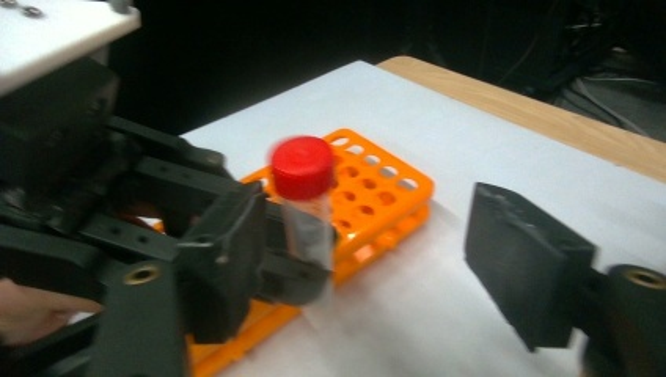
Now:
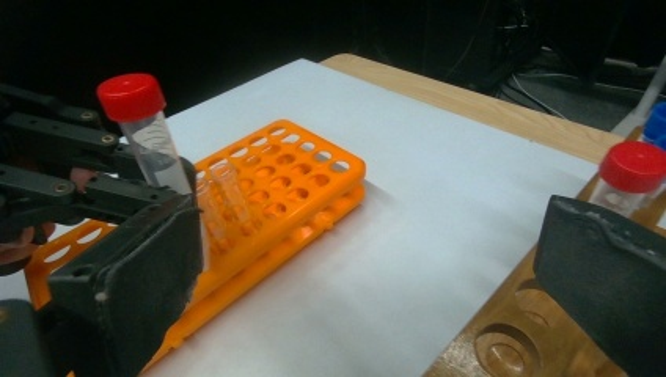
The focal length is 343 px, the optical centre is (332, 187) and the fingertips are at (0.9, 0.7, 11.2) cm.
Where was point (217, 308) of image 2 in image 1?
[277, 325]
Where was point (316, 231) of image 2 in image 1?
[378, 251]
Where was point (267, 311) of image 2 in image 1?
[326, 331]
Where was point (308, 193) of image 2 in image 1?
[374, 212]
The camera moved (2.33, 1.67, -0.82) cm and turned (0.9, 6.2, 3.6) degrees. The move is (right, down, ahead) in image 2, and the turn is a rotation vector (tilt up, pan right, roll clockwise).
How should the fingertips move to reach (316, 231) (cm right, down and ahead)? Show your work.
Match in image 1: (378, 251)
Lens distortion: small
Without the rotation = (378, 251) rotated by (-0.9, -6.2, -3.6) degrees = (345, 254)
Parallax in x = 345 - 316 = 29 px
Pixels from centre = 345 - 332 = 13 px
Depth = (focal length * move right - pixels from centre * move ahead) / parallax = (343 * 2.33 - 13 * (-0.82)) / 29 = (799.19 - (-10.66)) / 29 = 809.85 / 29 = 27.9 cm
Right of the camera = (x - centre x) * depth / focal length = (316 - 332) * 27.9 / 343 = -1.3 cm
Down from the camera = (y - centre y) * depth / focal length = (231 - 187) * 27.9 / 343 = 3.6 cm
From the fingertips = (right, down, depth) - fingertips = (-1.3, 3.6, 27.9) - (0.9, 0.7, 11.2) = (-2.2, 2.9, 16.7) cm
Between the fingers? no
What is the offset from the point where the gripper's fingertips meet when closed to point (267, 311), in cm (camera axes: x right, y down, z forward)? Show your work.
Match in image 1: (326, 331)
Lens distortion: small
Without the rotation = (326, 331) rotated by (-0.9, -6.2, -3.6) degrees = (298, 340)
Parallax in x = 298 - 267 = 31 px
Pixels from centre = 298 - 332 = -34 px
Depth = (focal length * move right - pixels from centre * move ahead) / parallax = (343 * 2.33 - (-34) * (-0.82)) / 31 = (799.19 - 27.88) / 31 = 771.31 / 31 = 24.9 cm
Right of the camera = (x - centre x) * depth / focal length = (267 - 332) * 24.9 / 343 = -4.7 cm
Down from the camera = (y - centre y) * depth / focal length = (311 - 187) * 24.9 / 343 = 9.0 cm
From the fingertips = (right, down, depth) - fingertips = (-4.7, 9.0, 24.9) - (0.9, 0.7, 11.2) = (-5.6, 8.3, 13.7) cm
Between the fingers? no
